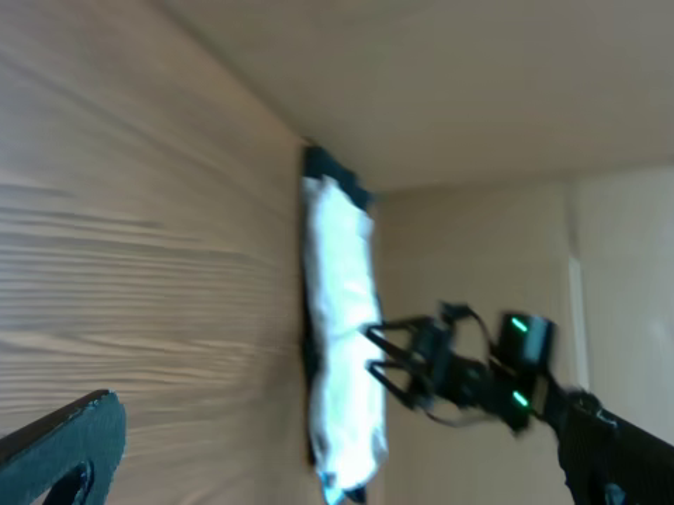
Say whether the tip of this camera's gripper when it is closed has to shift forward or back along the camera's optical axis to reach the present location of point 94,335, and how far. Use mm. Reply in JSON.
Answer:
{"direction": "forward", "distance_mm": 306}

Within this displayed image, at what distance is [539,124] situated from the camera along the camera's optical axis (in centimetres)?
78.2

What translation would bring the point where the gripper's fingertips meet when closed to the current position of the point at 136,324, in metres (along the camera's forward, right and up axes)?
(0.349, -0.195, -0.036)

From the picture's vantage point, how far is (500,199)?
1098mm

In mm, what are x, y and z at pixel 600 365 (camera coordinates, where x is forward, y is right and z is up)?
(947, 557, -239)

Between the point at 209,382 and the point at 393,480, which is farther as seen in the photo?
the point at 393,480

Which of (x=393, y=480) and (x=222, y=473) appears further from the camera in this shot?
(x=393, y=480)

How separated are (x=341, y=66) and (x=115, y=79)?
0.30 m

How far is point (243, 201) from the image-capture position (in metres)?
0.64

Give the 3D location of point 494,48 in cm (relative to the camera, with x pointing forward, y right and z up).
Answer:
(58.0, 20.3, 26.3)

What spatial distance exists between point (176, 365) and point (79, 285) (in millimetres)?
141

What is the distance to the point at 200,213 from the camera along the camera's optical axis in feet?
1.79

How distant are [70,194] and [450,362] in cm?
43.7

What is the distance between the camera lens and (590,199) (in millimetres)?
1011

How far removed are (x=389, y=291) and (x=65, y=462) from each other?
43.70 inches

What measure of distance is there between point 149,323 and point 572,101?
68.1 cm

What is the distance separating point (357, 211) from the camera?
1.00 m

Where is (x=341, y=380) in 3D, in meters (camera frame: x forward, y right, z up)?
(0.789, 0.009, -0.222)

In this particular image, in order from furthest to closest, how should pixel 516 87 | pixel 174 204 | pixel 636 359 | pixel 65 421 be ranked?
pixel 636 359 > pixel 516 87 > pixel 174 204 > pixel 65 421

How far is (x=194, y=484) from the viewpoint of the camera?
0.49 meters

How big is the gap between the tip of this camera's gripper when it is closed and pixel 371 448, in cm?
86.4

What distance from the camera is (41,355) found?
13.98 inches

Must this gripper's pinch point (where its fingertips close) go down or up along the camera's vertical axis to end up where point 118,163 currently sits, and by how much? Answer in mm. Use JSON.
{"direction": "up", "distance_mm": 120}

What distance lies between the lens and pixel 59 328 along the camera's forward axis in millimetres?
372

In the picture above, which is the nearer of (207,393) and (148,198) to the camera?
(148,198)

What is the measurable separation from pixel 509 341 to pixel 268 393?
0.33 metres

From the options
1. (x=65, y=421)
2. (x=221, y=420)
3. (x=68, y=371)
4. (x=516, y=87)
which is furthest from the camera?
(x=516, y=87)
